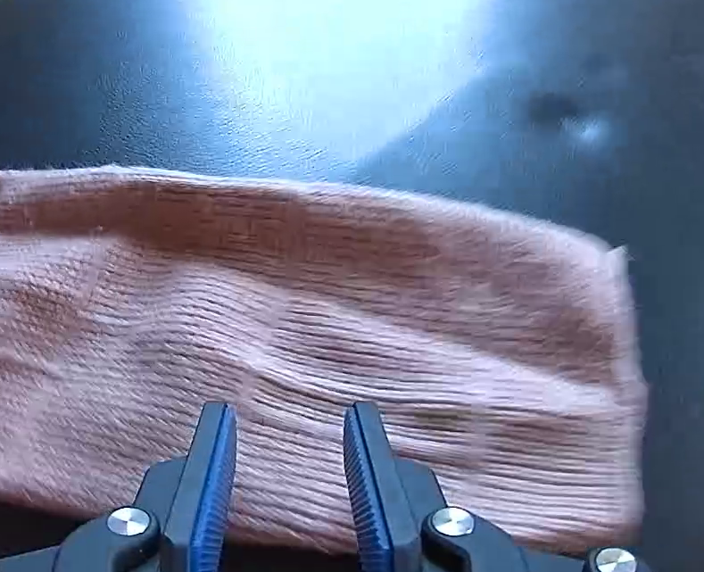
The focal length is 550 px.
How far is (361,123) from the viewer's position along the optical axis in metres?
0.227

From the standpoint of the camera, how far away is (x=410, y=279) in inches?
6.66

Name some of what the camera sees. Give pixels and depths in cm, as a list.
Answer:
- sleeve (211, 307): 16.3 cm

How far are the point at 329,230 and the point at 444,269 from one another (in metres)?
0.038

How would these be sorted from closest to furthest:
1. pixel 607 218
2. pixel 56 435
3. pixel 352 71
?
pixel 56 435 < pixel 607 218 < pixel 352 71

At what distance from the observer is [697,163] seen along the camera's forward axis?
0.220 meters

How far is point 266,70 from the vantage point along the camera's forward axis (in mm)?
252

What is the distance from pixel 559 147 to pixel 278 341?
149mm

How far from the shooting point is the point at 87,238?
0.580 ft

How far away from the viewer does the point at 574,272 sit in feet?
0.544

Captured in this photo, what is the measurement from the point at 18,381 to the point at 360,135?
0.532 feet

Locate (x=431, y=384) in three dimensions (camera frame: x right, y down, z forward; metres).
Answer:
(0.023, 0.027, 0.151)

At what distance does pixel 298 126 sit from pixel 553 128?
0.115 m

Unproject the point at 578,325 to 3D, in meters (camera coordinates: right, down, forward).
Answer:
(0.070, 0.012, 0.159)

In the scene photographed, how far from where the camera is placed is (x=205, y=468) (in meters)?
0.091

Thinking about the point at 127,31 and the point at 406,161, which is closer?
the point at 406,161

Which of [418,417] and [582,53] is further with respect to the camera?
[582,53]

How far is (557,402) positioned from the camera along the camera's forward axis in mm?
147
